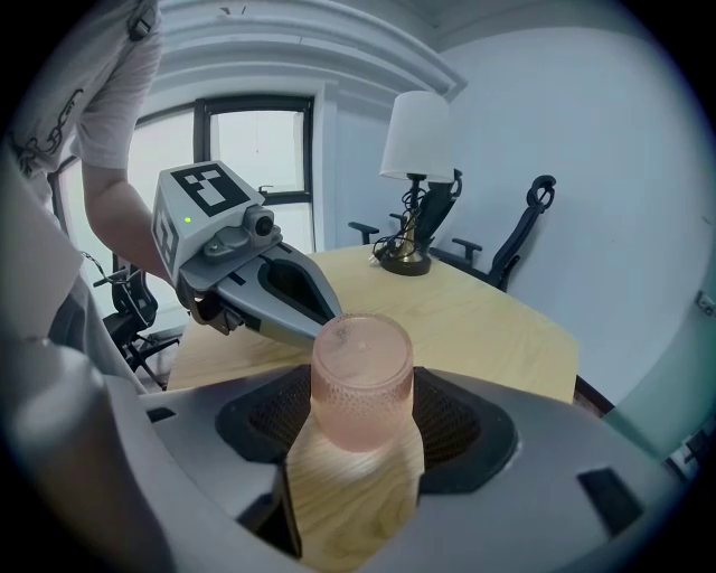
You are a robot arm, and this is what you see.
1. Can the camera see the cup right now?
Yes.
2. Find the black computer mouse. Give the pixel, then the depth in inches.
I'd need a view that shows the black computer mouse, and this one doesn't.
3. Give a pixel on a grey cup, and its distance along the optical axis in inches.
I don't see the grey cup anywhere in the frame.
